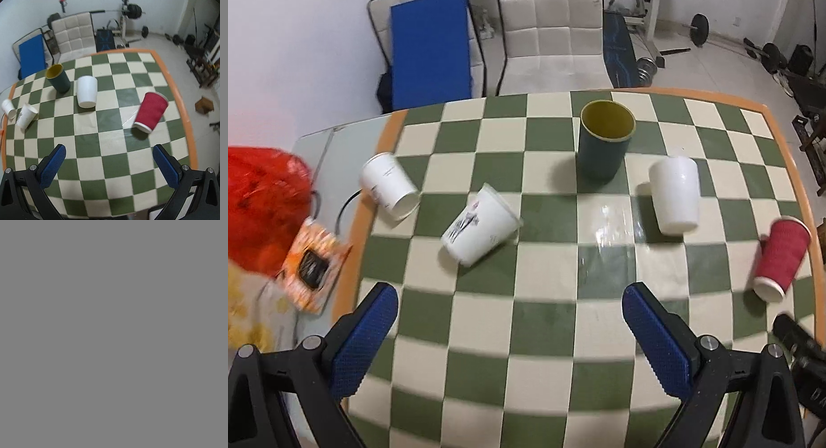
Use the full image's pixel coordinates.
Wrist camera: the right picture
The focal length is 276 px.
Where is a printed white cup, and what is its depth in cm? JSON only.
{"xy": [480, 229], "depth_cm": 32.1}
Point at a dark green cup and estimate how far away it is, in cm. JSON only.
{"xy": [605, 140], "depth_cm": 29.8}
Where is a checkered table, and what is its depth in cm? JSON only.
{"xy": [543, 352], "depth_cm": 29.9}
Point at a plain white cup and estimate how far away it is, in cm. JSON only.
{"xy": [675, 196], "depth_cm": 29.8}
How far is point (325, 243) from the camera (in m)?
0.351
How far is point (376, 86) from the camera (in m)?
0.937
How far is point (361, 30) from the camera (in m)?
0.762
